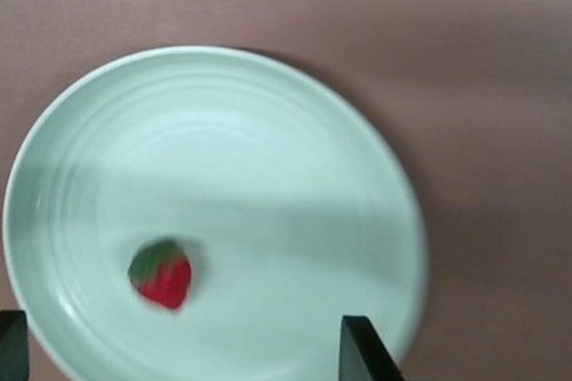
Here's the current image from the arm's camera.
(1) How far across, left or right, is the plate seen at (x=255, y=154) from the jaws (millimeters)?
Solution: Maybe 28mm right.
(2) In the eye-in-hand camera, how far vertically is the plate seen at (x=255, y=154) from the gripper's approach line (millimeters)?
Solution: Target offset 50mm up.
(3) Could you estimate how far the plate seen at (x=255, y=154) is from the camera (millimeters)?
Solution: Its depth is about 247mm.
